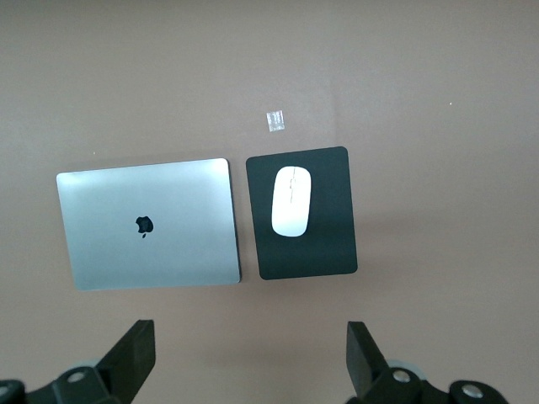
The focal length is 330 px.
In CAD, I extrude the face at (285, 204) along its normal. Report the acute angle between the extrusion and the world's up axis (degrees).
5°
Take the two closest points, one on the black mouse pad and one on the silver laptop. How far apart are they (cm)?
2.7cm
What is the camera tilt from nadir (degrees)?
10°
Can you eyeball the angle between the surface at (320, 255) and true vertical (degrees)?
90°
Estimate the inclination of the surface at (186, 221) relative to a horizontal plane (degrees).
0°
